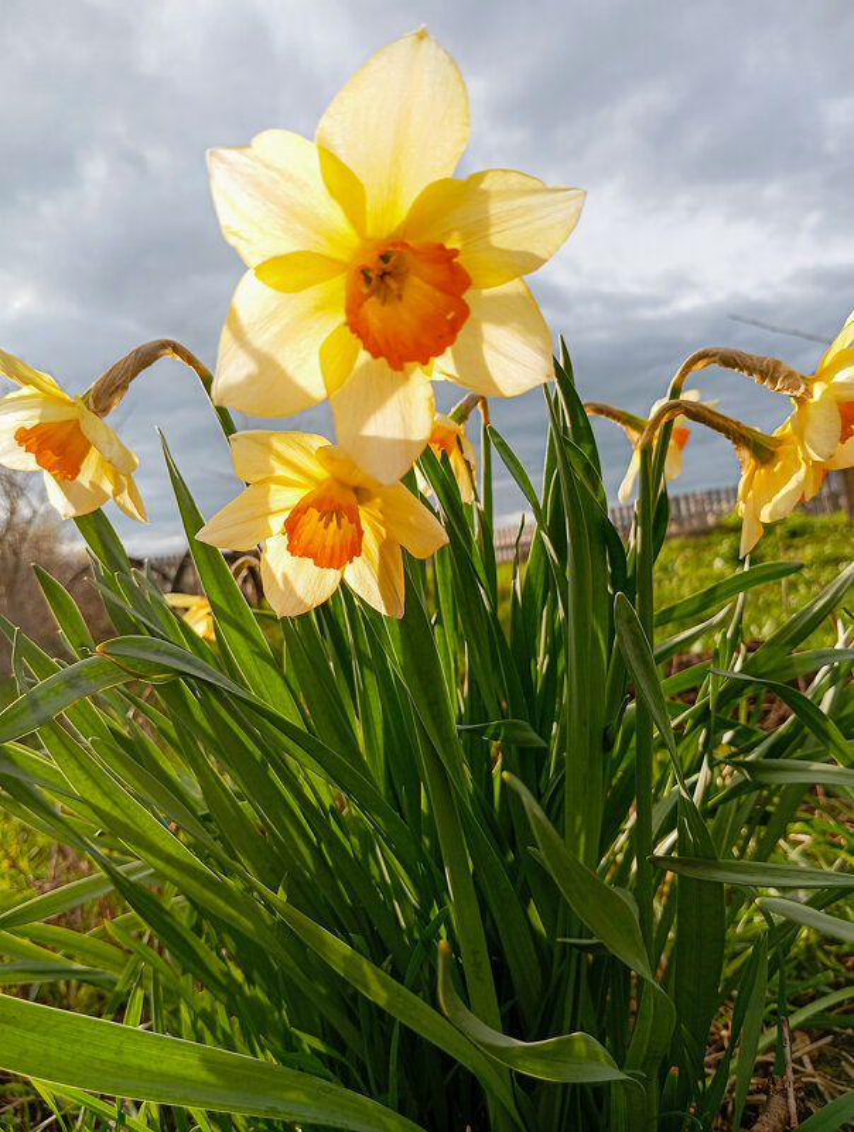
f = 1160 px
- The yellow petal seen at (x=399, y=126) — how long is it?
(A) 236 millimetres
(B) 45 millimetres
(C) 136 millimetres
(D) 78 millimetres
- (B) 45 millimetres
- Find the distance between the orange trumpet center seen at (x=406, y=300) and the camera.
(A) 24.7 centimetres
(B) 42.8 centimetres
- (A) 24.7 centimetres
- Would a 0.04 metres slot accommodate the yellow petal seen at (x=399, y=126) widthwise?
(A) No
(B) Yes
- (B) Yes
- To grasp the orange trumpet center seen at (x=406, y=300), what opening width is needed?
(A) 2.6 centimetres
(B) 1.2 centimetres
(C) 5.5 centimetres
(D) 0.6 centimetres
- (A) 2.6 centimetres
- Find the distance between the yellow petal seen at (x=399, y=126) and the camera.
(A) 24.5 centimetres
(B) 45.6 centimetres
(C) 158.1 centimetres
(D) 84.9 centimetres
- (A) 24.5 centimetres
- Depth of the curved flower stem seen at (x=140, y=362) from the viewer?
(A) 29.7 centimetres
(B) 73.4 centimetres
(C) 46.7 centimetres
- (A) 29.7 centimetres
